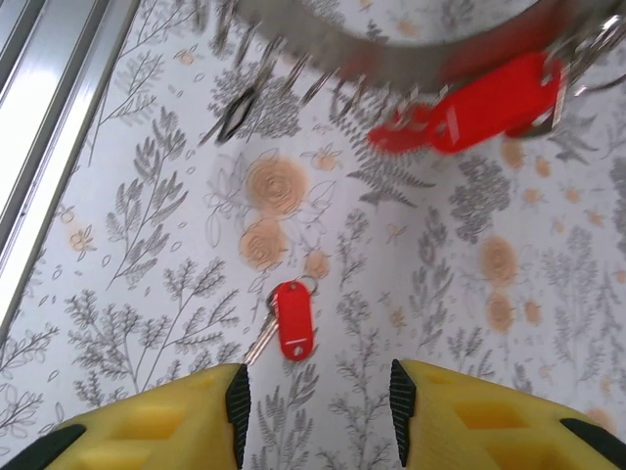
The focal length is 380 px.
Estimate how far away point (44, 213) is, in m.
0.200
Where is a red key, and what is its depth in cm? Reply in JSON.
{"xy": [291, 298], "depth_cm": 23.8}
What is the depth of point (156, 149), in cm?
22.8
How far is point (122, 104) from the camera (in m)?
0.226
